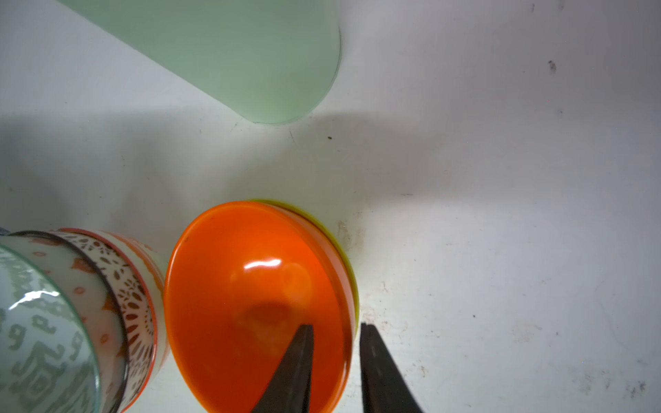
Tell me how far the end effector's fingertips are from the orange bowl located at (250, 293). I need it in inches. Reply in plain English.
Answer:
The orange bowl located at (250, 293) sits 3.0 inches from the gripper's fingertips.
